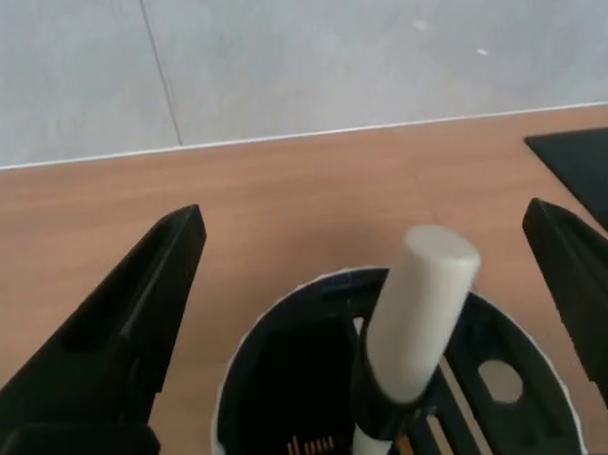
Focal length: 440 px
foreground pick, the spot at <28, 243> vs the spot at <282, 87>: the spot at <28, 243>
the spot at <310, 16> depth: 0.557 m
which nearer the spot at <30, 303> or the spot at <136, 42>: the spot at <30, 303>
